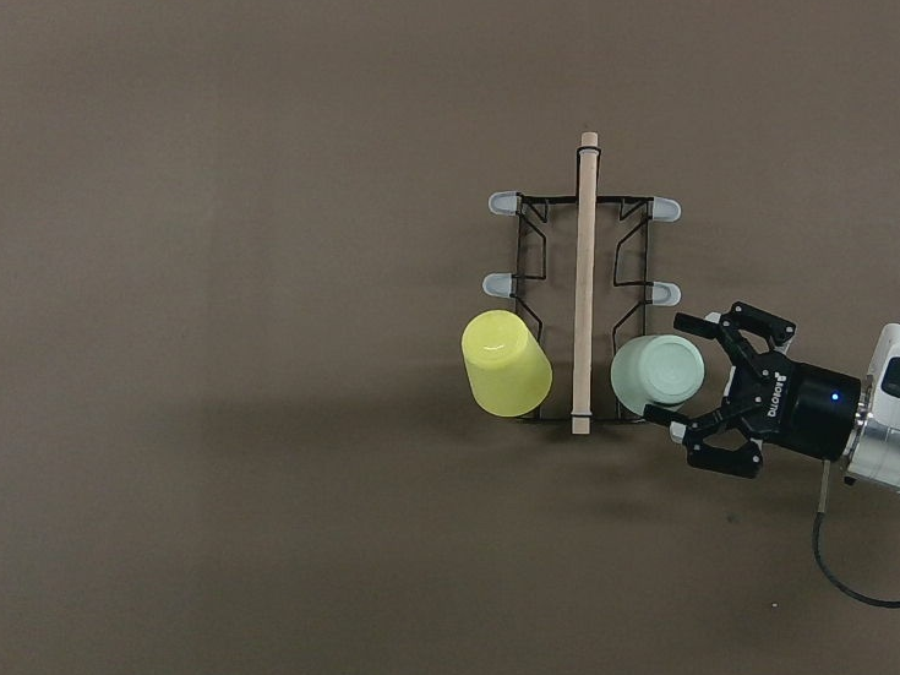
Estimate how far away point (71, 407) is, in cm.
84.3
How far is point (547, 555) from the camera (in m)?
0.834
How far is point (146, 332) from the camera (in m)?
0.848
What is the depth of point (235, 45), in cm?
88.6
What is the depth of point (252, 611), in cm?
81.8
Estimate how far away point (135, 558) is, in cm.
81.9
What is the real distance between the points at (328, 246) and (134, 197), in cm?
21.1
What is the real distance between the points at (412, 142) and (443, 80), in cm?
7.5
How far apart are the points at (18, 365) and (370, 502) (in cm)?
38.3
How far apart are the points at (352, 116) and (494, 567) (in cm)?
48.6
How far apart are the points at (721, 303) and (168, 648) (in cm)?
63.9
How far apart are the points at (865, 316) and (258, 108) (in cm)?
66.5
